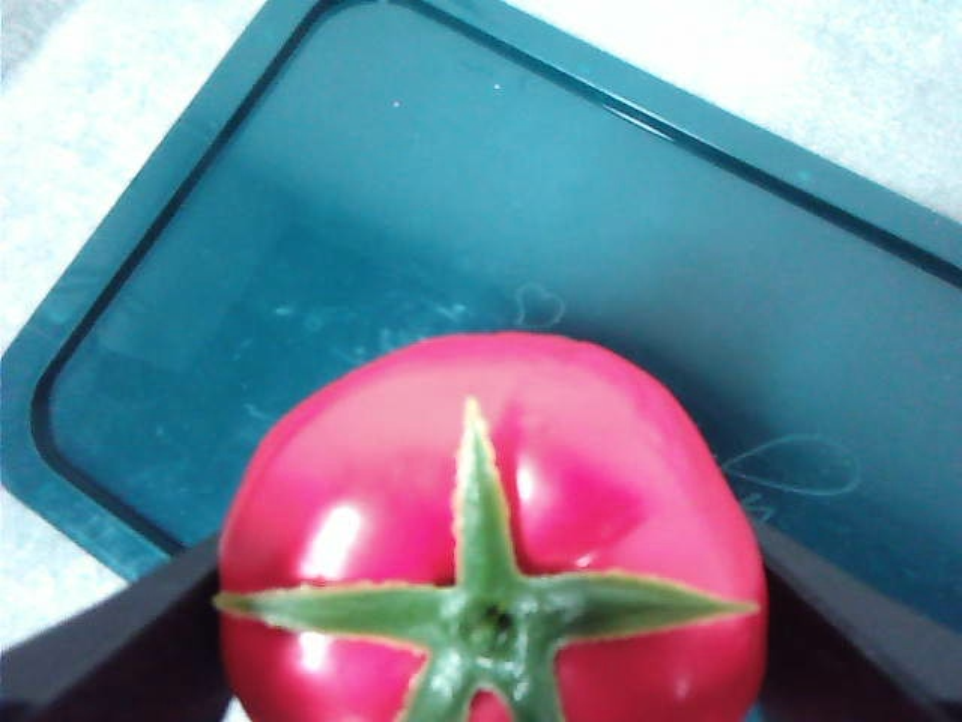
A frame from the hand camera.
(1) How far left or right should I steer the arm to line up with the tomato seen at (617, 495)? Reply in plain English.
Solution: For the fingers to line up with the tomato, the hand should shift 0.5 in to the right.
(2) fingers -> the dark tray seen at (393, 173): lateral, vertical, depth? Reply in plain English.
Solution: The fingertips will meet the dark tray seen at (393, 173) after a gripper-frame move of 1.0 in to the left, 2.2 in up and 2.5 in forward.
(3) For this image, determine the depth of the tomato. Reply in plain English.
Solution: The camera is separated from the tomato by 2.9 in.
(4) vertical offset of the tomato from the tool axis in the tool frame? Reply in plain English.
Solution: The TCP, moving up or down in the tool frame to center on the tomato, needs to go 1.3 in up.
